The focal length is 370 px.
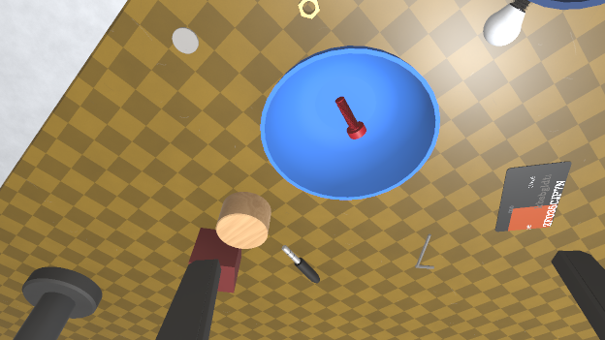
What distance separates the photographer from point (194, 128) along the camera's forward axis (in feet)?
1.04

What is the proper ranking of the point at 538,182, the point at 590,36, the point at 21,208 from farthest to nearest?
1. the point at 21,208
2. the point at 538,182
3. the point at 590,36

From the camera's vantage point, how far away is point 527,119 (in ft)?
0.98

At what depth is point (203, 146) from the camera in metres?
0.33

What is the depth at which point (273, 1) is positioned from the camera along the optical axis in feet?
0.82

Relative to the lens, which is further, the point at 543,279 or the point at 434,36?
the point at 543,279

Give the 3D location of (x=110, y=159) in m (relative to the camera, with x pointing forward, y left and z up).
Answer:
(0.344, 0.181, 0.010)

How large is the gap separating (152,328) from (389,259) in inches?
14.60

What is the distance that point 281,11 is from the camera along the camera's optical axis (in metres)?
0.25

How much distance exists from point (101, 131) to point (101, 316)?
337mm

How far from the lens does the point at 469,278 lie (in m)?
0.43

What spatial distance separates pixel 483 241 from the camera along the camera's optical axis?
0.39 m

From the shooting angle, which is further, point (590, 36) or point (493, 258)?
point (493, 258)

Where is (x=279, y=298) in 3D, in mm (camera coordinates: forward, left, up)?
(479, 30, -169)

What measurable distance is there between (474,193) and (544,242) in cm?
11.5

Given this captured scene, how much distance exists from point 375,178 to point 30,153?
319 mm

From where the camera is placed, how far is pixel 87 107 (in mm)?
309
